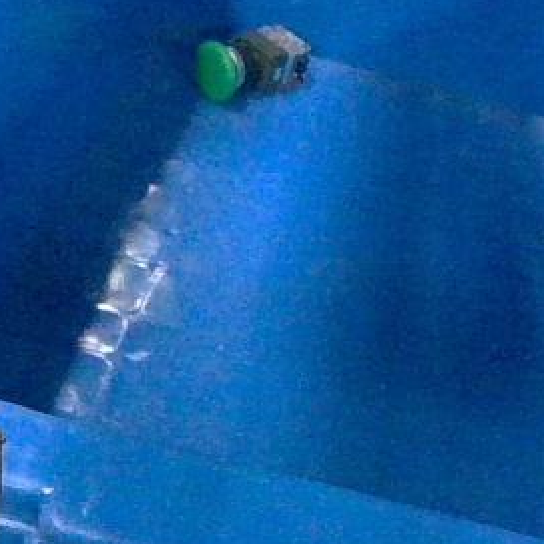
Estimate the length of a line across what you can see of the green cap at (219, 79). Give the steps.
Actual span ≈ 3.7 cm
Edge pixels: (219, 43), (219, 101)
Span in the image = 101 − 43 = 58 px
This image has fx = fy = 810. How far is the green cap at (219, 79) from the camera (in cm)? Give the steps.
Depth = focal length × actual span ÷ span in the image = 810 × 3.7 ÷ 58 = 51.7 cm
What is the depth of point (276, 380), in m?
0.38
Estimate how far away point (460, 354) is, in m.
0.42
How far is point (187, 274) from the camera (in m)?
0.42
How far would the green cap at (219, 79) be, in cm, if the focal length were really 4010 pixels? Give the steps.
Depth = focal length × actual span ÷ span in the image = 4010 × 3.7 ÷ 58 = 255.8 cm
